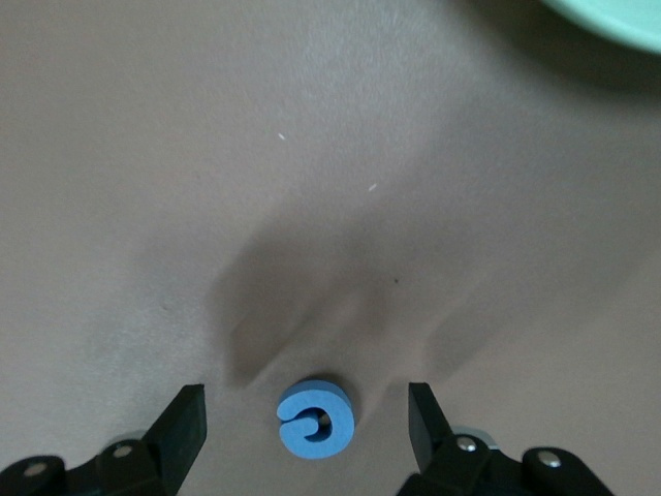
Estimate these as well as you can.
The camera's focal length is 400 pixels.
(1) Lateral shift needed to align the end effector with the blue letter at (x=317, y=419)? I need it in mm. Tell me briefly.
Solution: Probably 4mm to the right.
